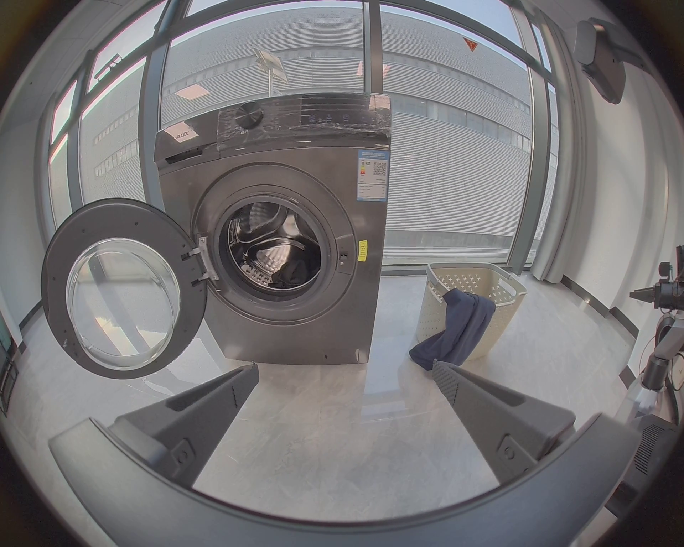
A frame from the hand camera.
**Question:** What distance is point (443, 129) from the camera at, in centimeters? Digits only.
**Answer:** 92.8

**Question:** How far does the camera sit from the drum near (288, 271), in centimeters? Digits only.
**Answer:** 62.6

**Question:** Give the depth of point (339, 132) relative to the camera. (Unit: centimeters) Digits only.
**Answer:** 31.9

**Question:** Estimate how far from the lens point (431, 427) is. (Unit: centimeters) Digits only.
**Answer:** 44.9

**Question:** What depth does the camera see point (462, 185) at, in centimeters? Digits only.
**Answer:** 111.5

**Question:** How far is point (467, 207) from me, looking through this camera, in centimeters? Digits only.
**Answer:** 119.4

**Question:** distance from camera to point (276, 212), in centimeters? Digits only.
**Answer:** 67.0

